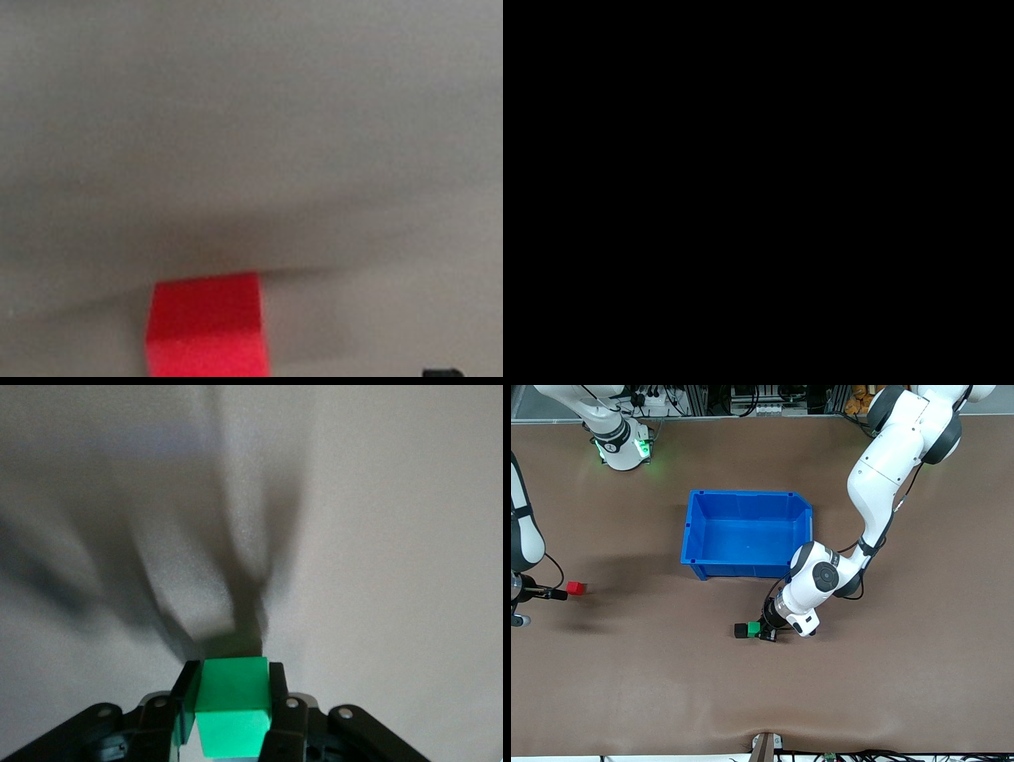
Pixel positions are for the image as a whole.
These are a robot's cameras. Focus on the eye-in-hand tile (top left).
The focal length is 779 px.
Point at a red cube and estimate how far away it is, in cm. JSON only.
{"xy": [207, 356], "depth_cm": 22.8}
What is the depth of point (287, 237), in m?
0.25
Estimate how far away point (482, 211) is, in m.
0.25
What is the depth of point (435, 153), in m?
0.25
